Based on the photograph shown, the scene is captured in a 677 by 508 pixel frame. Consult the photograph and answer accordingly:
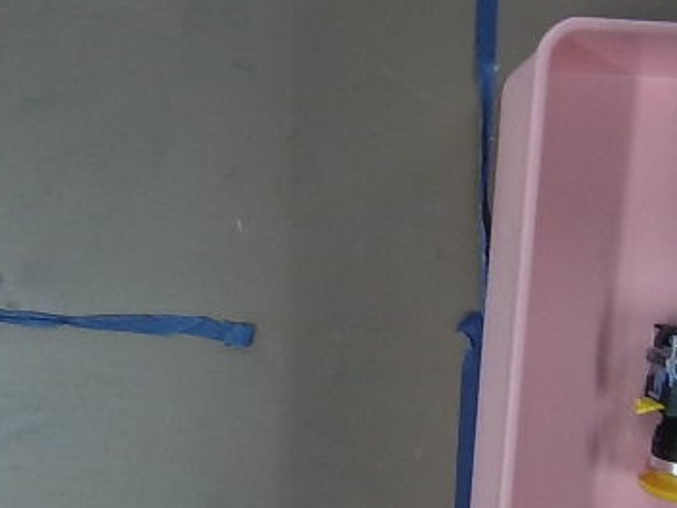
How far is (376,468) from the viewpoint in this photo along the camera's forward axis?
422mm

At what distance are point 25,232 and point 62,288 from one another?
2.9 centimetres

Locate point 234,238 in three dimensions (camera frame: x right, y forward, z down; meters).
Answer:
(-0.047, 0.406, -0.007)

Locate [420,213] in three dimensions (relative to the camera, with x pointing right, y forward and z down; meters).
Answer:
(0.038, 0.405, -0.018)

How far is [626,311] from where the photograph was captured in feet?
1.347

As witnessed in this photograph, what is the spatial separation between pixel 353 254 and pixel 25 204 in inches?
5.79

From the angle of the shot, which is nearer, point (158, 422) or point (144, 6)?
point (144, 6)

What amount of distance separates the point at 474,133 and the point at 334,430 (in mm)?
153

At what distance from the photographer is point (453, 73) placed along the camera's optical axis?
397mm

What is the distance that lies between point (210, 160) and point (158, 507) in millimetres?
166

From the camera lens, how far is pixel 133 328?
41.1 centimetres

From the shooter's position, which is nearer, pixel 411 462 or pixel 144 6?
pixel 144 6

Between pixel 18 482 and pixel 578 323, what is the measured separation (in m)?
0.272

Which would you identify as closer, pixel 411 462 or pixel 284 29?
pixel 284 29

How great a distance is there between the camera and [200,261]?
0.407m

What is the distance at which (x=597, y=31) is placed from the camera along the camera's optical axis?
0.993ft

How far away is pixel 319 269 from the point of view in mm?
408

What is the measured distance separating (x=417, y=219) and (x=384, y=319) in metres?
0.049

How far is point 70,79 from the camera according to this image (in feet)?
1.297

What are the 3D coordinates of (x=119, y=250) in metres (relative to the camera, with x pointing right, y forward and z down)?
(-0.098, 0.406, -0.002)

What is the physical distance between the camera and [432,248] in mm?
407
